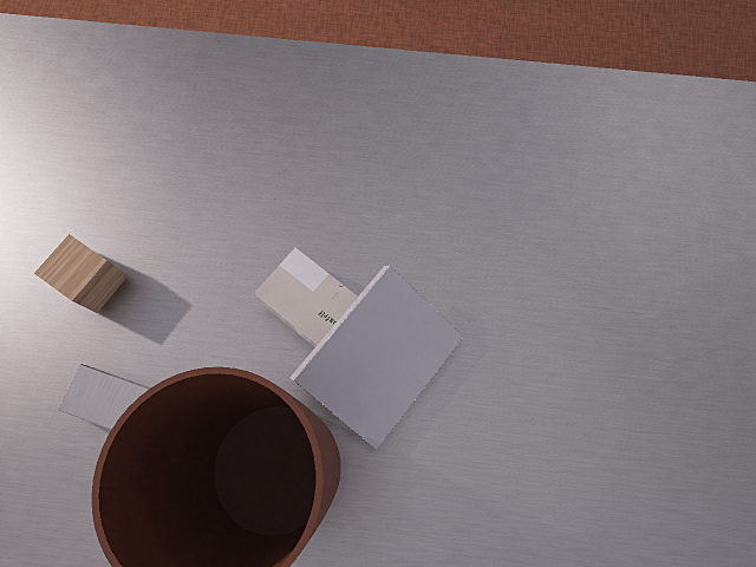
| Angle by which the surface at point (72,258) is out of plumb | 90° |
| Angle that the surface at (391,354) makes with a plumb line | 65° |
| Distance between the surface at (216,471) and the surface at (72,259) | 18.8 centimetres |
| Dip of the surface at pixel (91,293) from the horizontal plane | 90° |
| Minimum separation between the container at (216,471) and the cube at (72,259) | 14.0 centimetres |
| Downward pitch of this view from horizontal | 73° |
